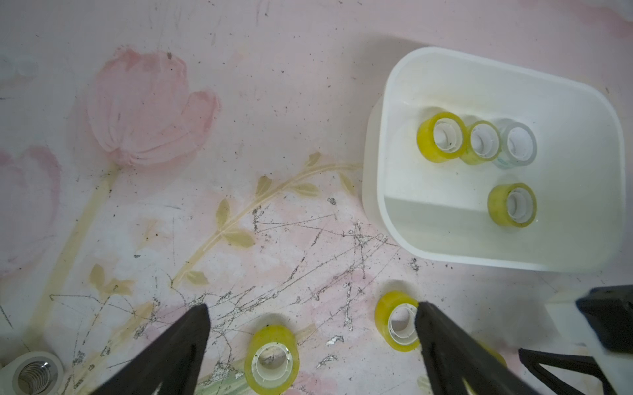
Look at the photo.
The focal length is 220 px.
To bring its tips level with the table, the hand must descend 5.0 inches.
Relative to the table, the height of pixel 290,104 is 0.0 inches.
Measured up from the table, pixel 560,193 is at 0.8 inches.
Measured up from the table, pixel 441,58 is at 2.5 inches.
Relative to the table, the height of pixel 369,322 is 0.0 inches.
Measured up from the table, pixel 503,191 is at 0.6 inches.
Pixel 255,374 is 0.7 inches above the table.
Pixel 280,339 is 0.6 inches above the table.
